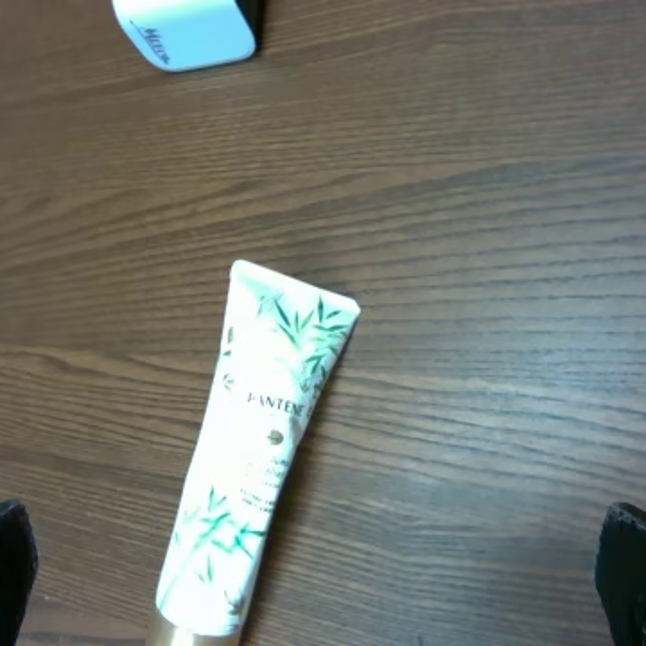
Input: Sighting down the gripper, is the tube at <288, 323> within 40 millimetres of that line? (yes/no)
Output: no
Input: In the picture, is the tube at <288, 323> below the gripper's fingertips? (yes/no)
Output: no
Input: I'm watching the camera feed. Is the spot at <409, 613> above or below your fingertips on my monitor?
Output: below
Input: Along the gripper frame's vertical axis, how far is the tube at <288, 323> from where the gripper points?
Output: down by 57 millimetres
